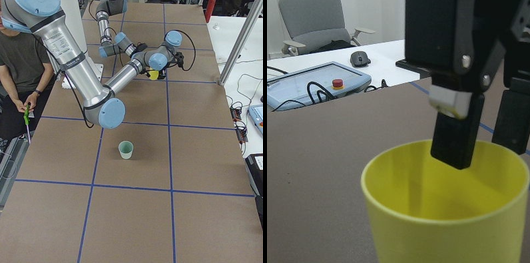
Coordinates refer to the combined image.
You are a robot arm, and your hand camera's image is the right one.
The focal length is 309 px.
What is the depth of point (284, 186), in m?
0.406
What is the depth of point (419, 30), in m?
0.141
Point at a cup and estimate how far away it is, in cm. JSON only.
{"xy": [444, 221], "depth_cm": 11.0}
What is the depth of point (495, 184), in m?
0.156
